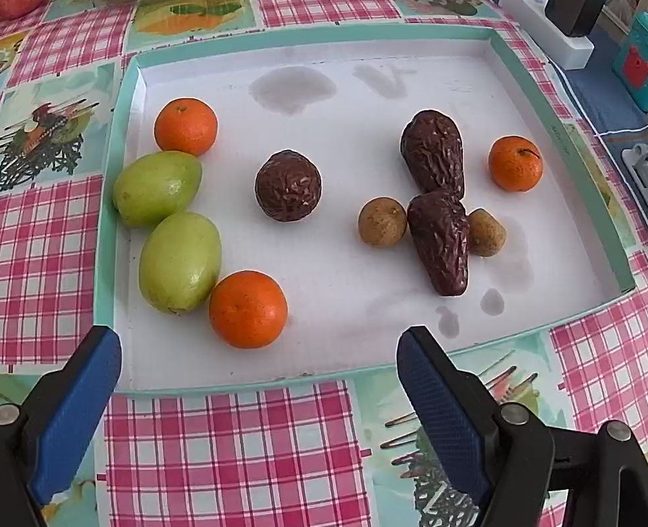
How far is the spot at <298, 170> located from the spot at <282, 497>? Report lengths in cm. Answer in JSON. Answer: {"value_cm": 15.9}
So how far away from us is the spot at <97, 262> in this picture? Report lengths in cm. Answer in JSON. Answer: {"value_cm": 17.6}
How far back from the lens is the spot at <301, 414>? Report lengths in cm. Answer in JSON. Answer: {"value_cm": 18.3}
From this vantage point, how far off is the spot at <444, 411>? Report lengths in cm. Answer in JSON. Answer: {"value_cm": 8.7}
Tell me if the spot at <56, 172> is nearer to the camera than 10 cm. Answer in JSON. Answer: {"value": false}
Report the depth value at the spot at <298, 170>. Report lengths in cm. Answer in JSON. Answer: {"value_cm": 20.2}
